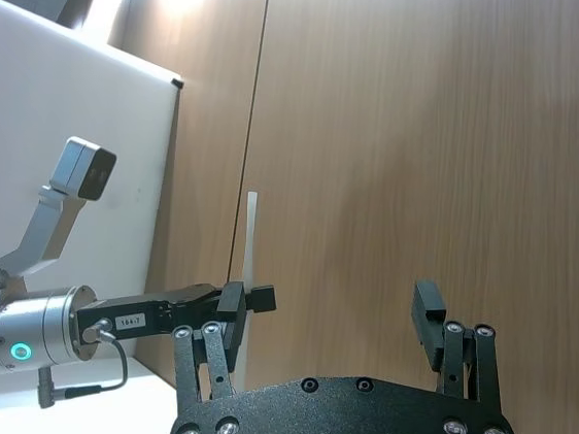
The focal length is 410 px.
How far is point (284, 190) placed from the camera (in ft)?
1.640

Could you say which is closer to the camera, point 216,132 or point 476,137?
point 476,137

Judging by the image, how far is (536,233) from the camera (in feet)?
0.939

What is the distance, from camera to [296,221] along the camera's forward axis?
0.480 meters

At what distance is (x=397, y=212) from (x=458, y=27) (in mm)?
175

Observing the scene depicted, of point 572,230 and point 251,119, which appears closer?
point 572,230

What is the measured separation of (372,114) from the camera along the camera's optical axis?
16.14 inches

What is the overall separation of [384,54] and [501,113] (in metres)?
0.146

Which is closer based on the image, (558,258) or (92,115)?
(558,258)

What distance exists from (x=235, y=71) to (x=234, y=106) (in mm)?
55

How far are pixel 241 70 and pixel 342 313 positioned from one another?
386mm

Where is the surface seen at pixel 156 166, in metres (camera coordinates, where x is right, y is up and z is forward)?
(-0.244, 0.093, 0.748)

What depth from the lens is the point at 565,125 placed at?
27.9 cm

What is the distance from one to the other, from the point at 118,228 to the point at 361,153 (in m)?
0.477

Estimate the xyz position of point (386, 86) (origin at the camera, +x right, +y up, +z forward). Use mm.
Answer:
(98, 132, 401)

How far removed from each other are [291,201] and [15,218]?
0.403 meters

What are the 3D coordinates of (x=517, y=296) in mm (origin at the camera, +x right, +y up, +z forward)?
(168, -59, 292)

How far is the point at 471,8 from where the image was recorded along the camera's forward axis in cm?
34.3

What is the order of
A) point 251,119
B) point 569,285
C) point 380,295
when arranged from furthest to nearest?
1. point 251,119
2. point 380,295
3. point 569,285

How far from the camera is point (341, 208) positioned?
1.401 ft

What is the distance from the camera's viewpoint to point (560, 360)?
268 millimetres

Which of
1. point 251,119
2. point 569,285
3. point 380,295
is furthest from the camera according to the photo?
point 251,119

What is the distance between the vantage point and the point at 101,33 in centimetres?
90.6
